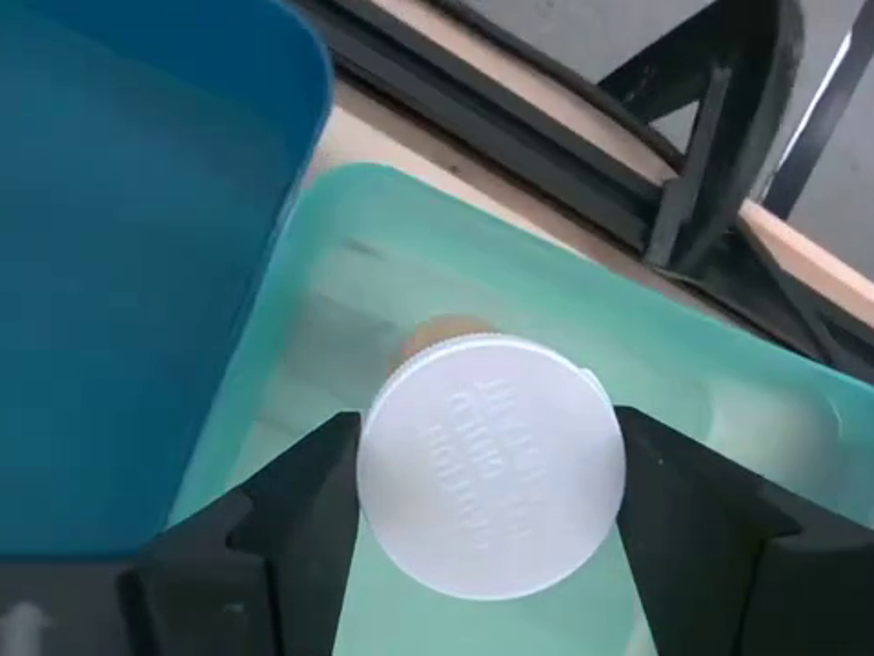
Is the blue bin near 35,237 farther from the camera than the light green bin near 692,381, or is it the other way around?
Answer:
light green bin
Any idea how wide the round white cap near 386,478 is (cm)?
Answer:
4.4
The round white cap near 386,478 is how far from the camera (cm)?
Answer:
9.6
